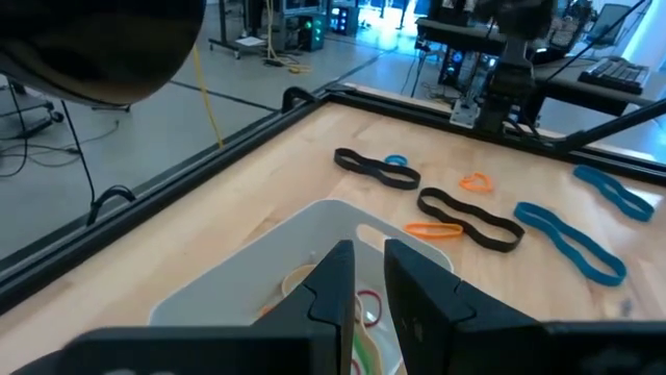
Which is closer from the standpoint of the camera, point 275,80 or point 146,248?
point 146,248

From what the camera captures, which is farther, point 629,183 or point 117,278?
point 629,183

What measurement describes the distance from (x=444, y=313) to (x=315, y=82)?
3809mm

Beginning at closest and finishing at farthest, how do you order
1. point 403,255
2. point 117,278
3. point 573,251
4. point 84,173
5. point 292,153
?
point 403,255 < point 117,278 < point 573,251 < point 292,153 < point 84,173

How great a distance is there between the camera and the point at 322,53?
4.810 m

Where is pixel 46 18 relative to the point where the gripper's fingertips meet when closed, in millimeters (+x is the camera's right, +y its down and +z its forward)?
(-128, -89, 26)

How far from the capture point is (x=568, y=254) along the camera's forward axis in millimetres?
414

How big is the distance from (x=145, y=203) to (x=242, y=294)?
0.192m

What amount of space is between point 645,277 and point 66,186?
221.7cm

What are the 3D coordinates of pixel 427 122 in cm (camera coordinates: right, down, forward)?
(19.8, -14.9, 73.0)

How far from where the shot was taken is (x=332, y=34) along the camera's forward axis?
5514 mm

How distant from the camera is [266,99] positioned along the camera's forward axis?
310.3 centimetres

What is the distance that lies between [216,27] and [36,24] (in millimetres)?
5274

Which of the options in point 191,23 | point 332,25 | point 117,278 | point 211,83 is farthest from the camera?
point 332,25

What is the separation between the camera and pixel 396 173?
53.6cm

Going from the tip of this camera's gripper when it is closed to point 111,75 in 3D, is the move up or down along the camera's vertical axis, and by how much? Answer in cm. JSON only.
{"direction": "up", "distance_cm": 7.4}

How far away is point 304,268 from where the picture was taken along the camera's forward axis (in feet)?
1.094

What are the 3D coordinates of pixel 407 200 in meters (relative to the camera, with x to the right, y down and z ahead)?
(0.102, 0.014, 0.482)

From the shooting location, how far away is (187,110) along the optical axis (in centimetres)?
271.1

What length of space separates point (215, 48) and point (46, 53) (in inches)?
194.05

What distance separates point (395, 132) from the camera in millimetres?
684

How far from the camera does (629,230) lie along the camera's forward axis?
0.480 m

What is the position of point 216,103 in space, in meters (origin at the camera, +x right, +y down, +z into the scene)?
(-1.032, -0.758, 2.917)

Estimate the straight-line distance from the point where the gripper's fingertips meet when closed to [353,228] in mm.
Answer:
213

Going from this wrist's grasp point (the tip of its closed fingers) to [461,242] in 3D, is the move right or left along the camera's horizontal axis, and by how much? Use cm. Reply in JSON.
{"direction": "right", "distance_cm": 14.6}

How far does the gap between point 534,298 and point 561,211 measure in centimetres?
21.5

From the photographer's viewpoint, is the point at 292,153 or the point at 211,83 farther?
the point at 211,83
